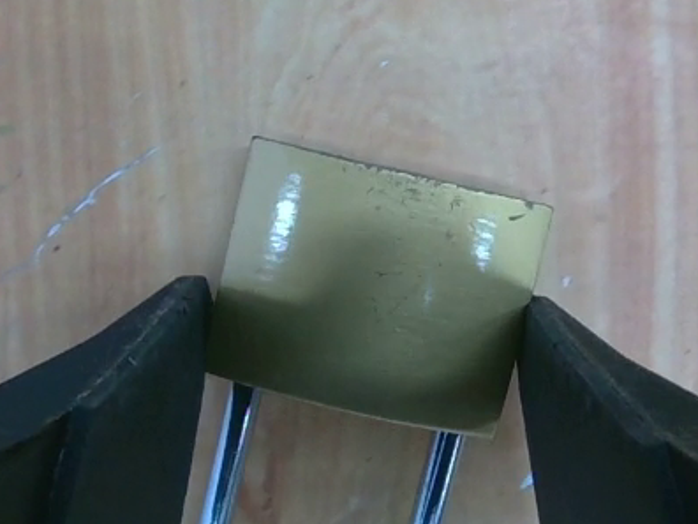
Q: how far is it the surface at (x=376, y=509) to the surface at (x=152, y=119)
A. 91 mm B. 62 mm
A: A
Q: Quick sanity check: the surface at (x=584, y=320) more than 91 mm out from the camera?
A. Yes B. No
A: A
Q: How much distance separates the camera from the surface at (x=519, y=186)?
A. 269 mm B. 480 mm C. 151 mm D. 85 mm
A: C
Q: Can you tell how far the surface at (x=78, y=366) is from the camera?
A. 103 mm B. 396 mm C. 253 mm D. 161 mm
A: A
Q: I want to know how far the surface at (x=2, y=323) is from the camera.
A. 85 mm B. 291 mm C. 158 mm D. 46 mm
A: C
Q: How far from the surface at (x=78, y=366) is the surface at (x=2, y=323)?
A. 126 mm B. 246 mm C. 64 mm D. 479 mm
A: C
